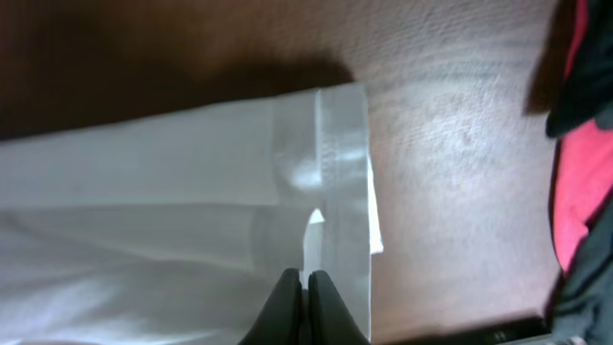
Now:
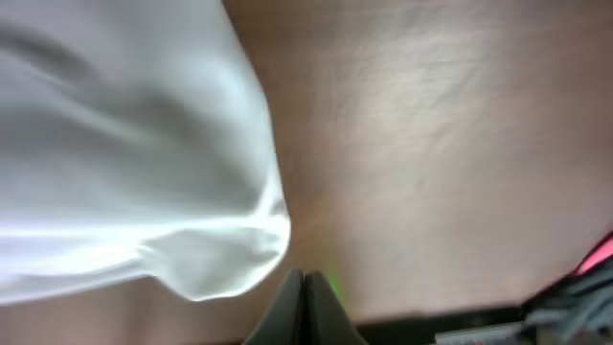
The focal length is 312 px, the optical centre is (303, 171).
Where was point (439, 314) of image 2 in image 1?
[454, 326]
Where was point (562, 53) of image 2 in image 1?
[373, 113]
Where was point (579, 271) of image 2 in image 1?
[564, 266]
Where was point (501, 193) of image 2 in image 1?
[410, 201]
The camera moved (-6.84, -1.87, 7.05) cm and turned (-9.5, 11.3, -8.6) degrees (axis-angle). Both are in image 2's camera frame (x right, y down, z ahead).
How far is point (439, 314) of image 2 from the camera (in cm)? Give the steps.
Same point in image 1: (454, 326)
Lens distortion: small
With the camera's turn undone = (454, 326) rotated by (9.5, -11.3, 8.6) degrees = (359, 272)
Shift in x = 359 − 439 = -80 px
Pixels from centre = 359 − 303 = 56 px
Depth = (focal length × move right − pixels from centre × move ahead) / shift = (312 × (-6.84) − 56 × 7.05) / (-80) = (-2134.08 − 394.8) / (-80) = -2528.88 / (-80) = 31.6 cm
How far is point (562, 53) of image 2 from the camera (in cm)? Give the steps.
Same point in image 1: (373, 113)
Lens distortion: small
With the camera's turn undone = (373, 113) rotated by (9.5, -11.3, 8.6) degrees = (324, 67)
Shift in x = 324 − 562 = -238 px
Pixels from centre = 324 − 303 = 21 px
Depth = (focal length × move right − pixels from centre × move ahead) / shift = (312 × (-6.84) − 21 × 7.05) / (-238) = (-2134.08 − 148.05) / (-238) = -2282.13 / (-238) = 9.6 cm
